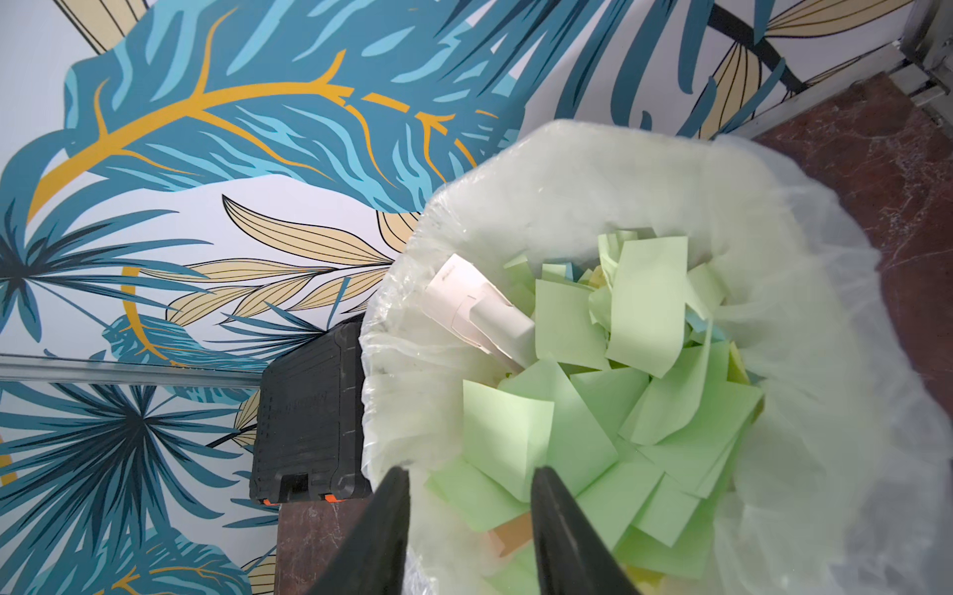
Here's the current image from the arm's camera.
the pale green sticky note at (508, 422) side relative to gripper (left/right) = right
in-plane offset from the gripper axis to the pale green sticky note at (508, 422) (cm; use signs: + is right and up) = 2.2, -6.5
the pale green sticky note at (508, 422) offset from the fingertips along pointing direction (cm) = 8.3
